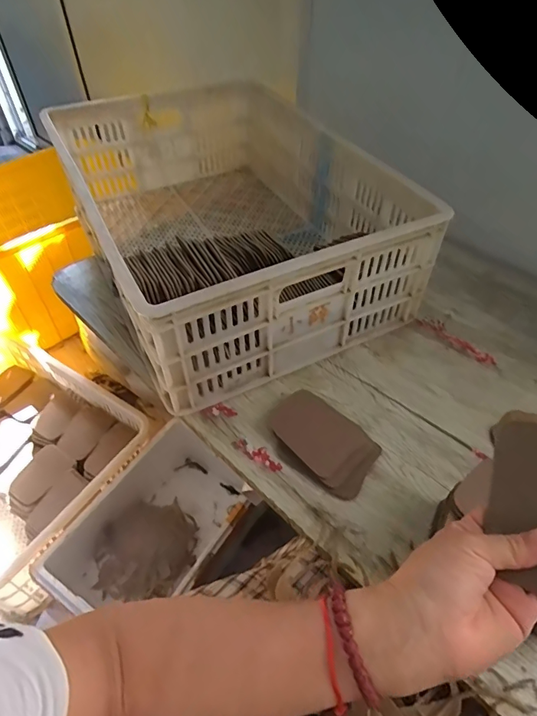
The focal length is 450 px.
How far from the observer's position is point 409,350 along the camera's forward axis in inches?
26.58

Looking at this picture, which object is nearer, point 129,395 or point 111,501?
point 111,501

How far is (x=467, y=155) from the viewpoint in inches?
29.06

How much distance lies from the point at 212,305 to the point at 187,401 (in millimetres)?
162

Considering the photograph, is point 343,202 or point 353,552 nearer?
point 353,552

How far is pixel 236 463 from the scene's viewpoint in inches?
21.25

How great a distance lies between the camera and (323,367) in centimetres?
64.0

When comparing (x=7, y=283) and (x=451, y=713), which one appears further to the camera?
(x=7, y=283)

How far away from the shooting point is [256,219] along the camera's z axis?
947 mm

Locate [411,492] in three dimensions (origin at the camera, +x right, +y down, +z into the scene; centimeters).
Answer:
(16.5, 15.6, 51.6)

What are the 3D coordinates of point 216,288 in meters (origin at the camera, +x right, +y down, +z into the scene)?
(-0.055, -0.074, 0.472)

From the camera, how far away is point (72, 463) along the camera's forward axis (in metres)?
1.036

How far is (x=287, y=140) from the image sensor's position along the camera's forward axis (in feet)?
2.972

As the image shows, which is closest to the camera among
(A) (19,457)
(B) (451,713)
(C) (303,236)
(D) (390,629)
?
(D) (390,629)

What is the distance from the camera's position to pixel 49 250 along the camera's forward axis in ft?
4.515

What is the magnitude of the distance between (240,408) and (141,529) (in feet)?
1.800

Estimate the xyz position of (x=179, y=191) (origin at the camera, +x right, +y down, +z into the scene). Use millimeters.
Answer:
(-202, -378, 1017)

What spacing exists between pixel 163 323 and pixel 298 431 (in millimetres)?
209

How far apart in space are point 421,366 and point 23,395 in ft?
3.663

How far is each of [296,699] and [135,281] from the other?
407mm

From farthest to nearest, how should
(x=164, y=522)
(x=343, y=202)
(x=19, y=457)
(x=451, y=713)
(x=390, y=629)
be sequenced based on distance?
(x=19, y=457), (x=164, y=522), (x=343, y=202), (x=451, y=713), (x=390, y=629)

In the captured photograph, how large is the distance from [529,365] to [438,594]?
0.495 m

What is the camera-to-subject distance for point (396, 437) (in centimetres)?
56.1
